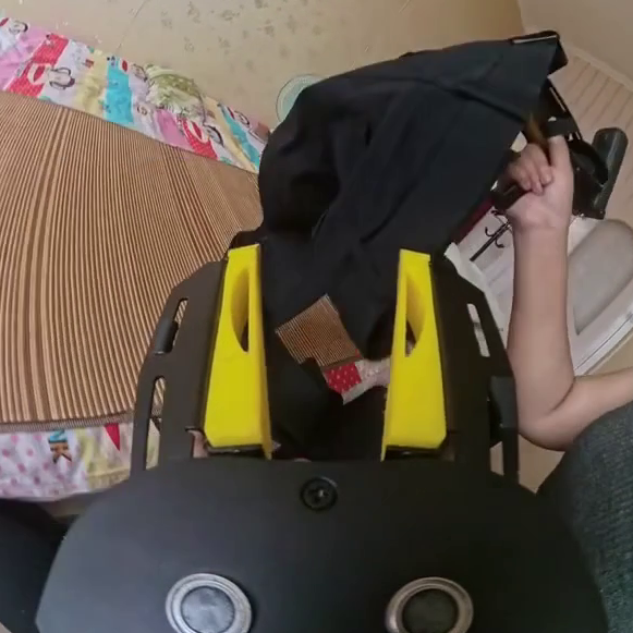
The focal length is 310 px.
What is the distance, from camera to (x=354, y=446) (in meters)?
0.617

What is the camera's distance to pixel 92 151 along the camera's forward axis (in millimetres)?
554

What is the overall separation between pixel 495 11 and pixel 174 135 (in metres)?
2.936

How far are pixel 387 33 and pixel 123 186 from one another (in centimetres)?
204.4

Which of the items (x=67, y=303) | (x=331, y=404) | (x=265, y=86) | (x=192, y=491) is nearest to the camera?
(x=192, y=491)

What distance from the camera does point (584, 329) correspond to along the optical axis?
1.928 m

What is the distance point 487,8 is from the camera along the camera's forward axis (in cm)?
144.9

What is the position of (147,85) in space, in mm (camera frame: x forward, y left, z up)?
(993, 784, 975)

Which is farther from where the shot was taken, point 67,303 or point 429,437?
point 67,303

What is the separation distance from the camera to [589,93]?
1595mm

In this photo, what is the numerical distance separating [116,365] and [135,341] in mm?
53

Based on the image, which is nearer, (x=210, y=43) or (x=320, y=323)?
(x=320, y=323)

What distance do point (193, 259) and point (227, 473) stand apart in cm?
61.2

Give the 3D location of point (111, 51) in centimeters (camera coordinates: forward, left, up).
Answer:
(90.6, 102.6, 118.2)

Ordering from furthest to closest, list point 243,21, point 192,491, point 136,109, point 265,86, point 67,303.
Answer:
point 265,86 → point 243,21 → point 136,109 → point 67,303 → point 192,491

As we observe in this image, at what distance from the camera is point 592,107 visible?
1622 millimetres

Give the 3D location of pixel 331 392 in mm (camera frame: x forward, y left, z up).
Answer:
(613, -29, -153)

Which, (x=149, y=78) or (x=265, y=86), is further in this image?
(x=265, y=86)

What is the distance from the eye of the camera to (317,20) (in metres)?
1.230

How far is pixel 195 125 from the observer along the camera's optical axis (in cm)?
104.2

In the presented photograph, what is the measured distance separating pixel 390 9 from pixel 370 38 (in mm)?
259

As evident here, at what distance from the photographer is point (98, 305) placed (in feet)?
1.307

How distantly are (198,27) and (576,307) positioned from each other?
10.474 ft
